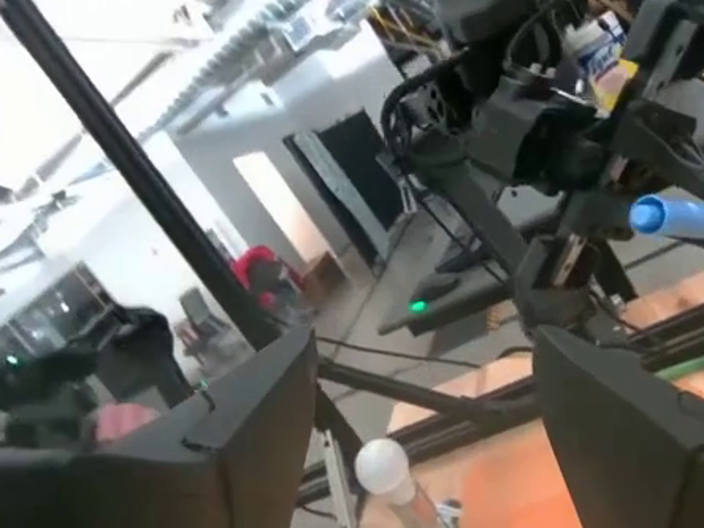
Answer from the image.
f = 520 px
- Camera distance of pixel (690, 172)?
- 0.25 meters
- Camera distance of pixel (386, 187)?
- 5.70 meters
- Camera distance of pixel (210, 248)?
- 0.72 meters
- Camera distance of pixel (254, 121)?
- 5.48 meters
- Camera distance of pixel (333, 270)?
- 5.85 meters
- Camera distance of pixel (562, 240)?
- 0.33 meters
- How much is the distance from pixel (690, 172) to pixel (249, 516)?
- 0.28 meters
